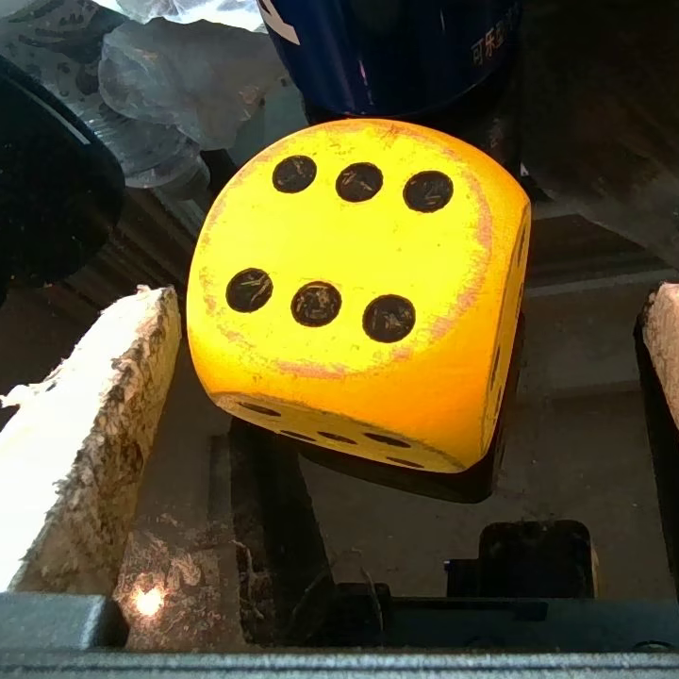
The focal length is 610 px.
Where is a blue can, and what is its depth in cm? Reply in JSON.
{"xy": [394, 52], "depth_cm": 14.3}
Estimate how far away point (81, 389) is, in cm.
8.8
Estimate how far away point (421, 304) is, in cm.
9.3
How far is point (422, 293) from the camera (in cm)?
9.4
